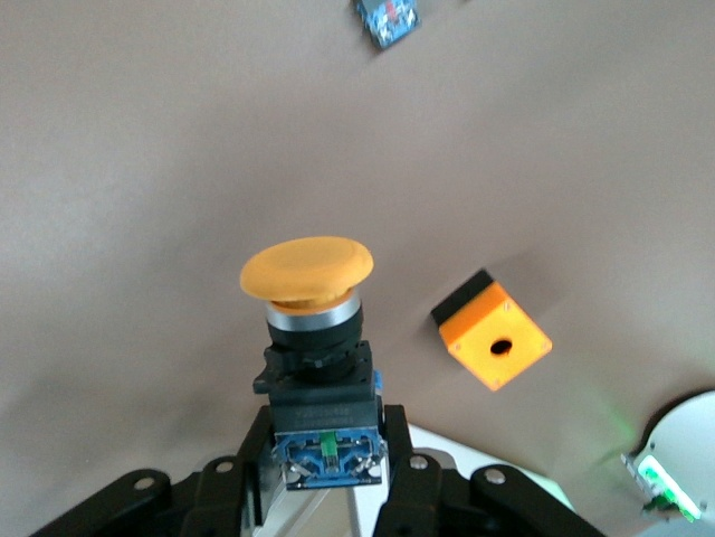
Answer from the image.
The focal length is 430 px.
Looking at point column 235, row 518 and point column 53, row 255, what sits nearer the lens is point column 235, row 518.
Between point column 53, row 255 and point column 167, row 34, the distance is 0.215 meters.
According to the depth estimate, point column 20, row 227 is 0.362 meters from the camera.
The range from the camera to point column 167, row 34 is 0.311 meters.
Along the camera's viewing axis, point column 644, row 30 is 0.347 meters out.
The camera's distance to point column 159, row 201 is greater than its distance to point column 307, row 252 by 0.232 meters.
